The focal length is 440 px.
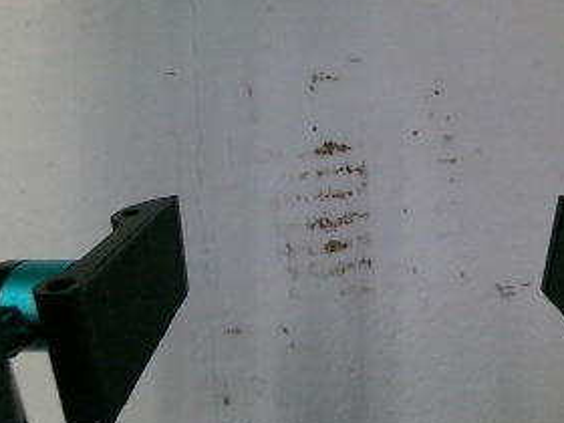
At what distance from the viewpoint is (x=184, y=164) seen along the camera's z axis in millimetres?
212

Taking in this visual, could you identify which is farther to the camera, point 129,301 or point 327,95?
point 327,95

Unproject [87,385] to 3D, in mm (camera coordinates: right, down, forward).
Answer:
(-30, 27, 71)

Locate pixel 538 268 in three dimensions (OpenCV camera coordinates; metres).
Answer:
(0.119, 0.027, 0.190)

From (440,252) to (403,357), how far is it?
0.167 feet

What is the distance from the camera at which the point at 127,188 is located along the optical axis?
0.21 metres

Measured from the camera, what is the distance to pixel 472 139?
0.20 metres

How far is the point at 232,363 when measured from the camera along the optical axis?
206mm

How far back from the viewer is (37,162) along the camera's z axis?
0.727 feet

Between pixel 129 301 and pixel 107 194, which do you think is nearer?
pixel 129 301

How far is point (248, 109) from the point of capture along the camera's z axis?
20.9cm

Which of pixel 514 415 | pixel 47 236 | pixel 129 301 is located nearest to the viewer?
pixel 129 301

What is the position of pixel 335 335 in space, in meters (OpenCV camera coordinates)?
(0.025, 0.057, 0.200)

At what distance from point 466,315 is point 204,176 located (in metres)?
0.14

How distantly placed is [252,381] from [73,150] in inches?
5.47

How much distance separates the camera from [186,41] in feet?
0.70

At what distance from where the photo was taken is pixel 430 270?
0.644ft

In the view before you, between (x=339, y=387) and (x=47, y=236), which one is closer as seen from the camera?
(x=339, y=387)

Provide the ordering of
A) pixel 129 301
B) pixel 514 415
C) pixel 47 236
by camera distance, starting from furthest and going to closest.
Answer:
pixel 47 236
pixel 514 415
pixel 129 301

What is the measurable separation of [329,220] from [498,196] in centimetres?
7.9

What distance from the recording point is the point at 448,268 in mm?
195

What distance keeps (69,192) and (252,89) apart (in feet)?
0.33

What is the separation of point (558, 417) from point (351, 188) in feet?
0.47
